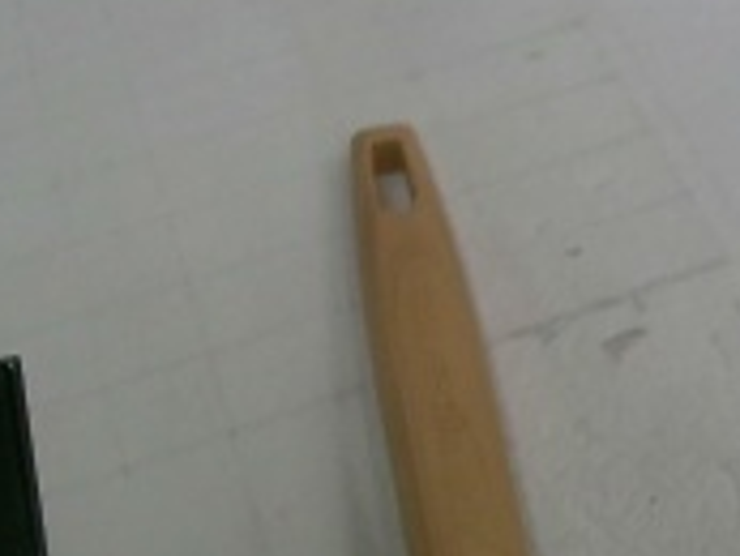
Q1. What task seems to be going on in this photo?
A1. Possibly reaching for a utensil; it's unclear

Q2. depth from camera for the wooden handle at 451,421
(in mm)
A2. 179 mm

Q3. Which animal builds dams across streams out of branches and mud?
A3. A beaver

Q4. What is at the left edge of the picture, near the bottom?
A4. Part of a dark, straight-edged object

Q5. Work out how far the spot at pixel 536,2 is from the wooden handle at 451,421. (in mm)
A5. 131 mm

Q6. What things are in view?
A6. A wooden handle, a dark object, a marked white surface

